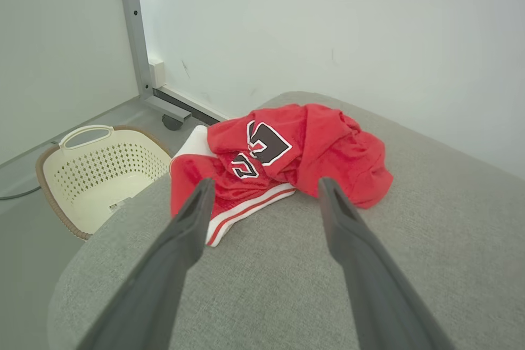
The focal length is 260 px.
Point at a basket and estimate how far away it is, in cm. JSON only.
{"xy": [93, 173], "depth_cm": 63.0}
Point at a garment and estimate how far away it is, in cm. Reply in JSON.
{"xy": [266, 153], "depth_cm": 25.9}
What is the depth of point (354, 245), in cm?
7.5
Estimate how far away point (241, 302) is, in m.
0.21
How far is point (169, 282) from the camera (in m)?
0.07
